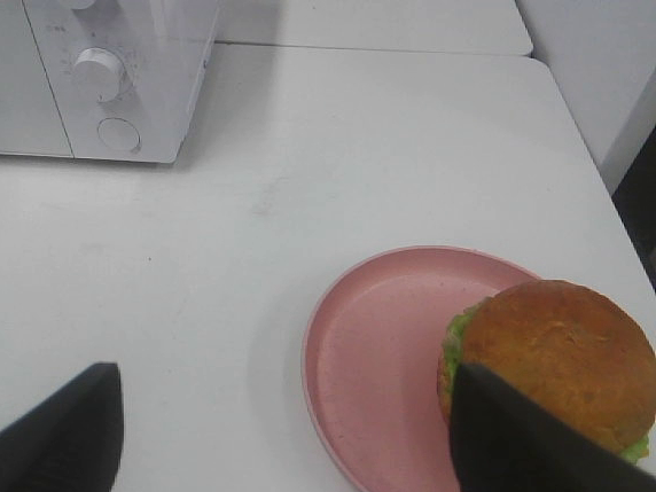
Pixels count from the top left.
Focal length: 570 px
### How far forward along the tool axis does the burger seen at x=552, y=365 sit relative to the gripper's fingertips?
13.3 centimetres

### Which side would I find the burger seen at x=552, y=365 on relative to my fingers, left or right?
right

